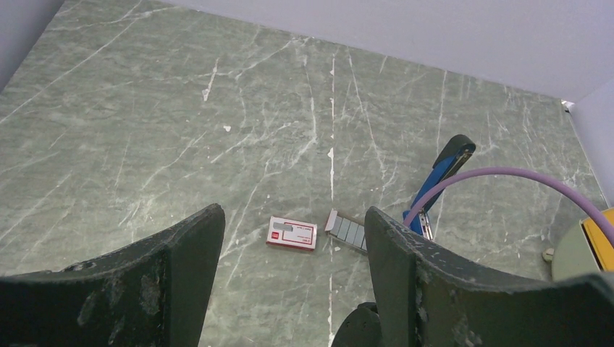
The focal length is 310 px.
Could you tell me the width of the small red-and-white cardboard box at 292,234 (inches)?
1.5 in
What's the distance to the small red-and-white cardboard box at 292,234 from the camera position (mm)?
441 mm
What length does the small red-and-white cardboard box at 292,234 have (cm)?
6.8 cm
